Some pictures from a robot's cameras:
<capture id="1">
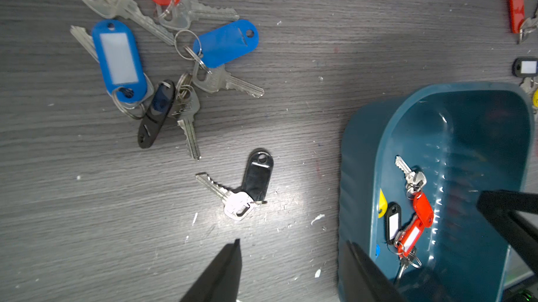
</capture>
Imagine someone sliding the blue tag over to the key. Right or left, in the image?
left
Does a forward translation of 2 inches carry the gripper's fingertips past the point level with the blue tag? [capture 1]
No.
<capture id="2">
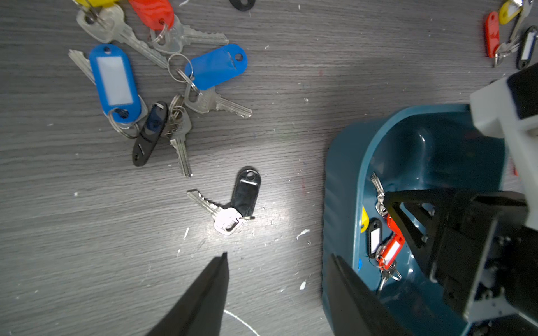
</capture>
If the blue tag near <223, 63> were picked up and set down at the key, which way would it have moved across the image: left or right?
left
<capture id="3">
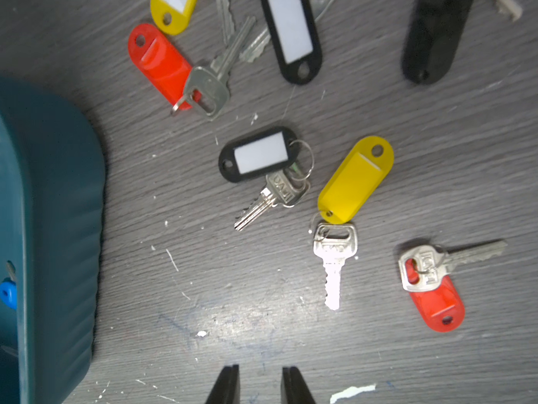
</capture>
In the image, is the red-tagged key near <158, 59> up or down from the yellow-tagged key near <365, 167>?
up
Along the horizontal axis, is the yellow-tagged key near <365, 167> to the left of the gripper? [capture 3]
No.
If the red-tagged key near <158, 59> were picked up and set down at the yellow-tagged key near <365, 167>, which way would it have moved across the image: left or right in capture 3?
right
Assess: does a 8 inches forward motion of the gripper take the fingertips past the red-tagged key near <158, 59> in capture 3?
Yes.
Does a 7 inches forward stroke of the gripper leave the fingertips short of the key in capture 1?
No.
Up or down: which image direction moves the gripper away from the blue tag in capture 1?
down
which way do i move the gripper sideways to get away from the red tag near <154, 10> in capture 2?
right
